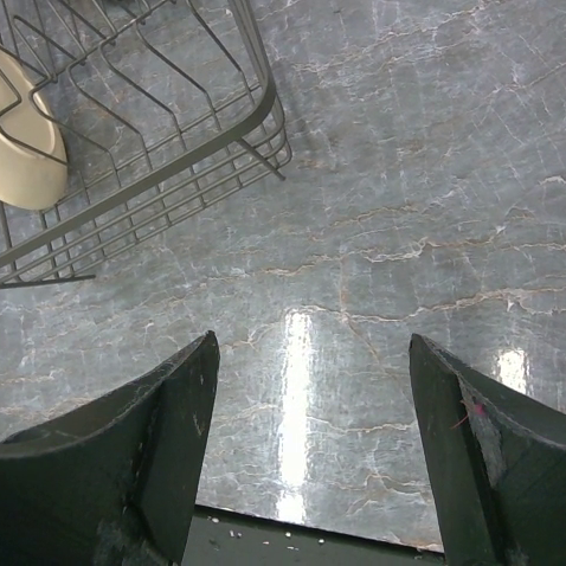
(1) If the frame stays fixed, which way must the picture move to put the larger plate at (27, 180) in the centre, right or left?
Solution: right
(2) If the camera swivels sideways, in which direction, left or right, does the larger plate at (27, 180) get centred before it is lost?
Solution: left
